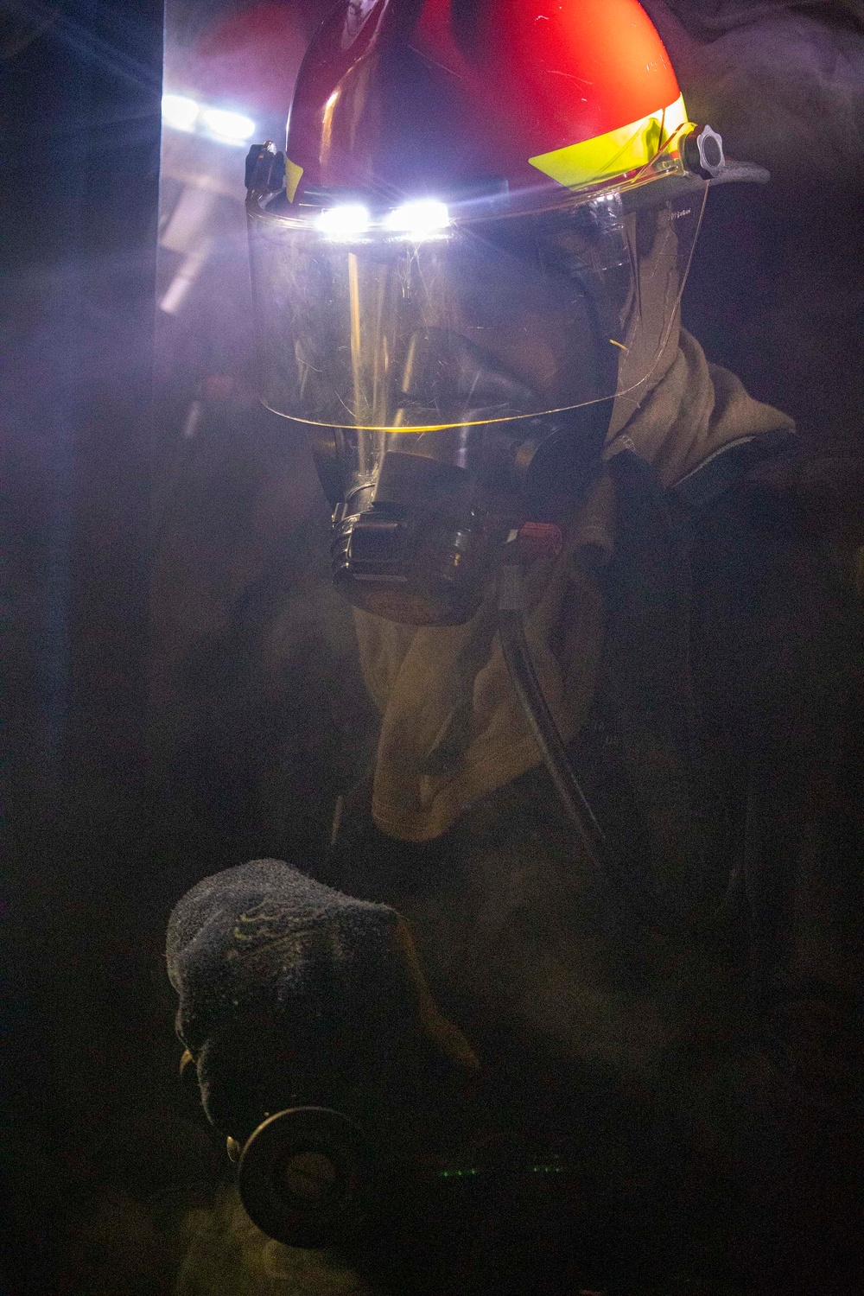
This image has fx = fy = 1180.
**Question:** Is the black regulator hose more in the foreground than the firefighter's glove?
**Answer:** No.

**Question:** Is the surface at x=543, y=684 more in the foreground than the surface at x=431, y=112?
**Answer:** No.

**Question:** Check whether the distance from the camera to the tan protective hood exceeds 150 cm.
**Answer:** No.

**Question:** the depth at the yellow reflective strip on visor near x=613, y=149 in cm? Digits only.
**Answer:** 68.1

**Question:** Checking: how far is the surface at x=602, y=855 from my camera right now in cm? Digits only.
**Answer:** 75.1

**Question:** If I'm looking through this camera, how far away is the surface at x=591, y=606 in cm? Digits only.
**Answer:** 76.9

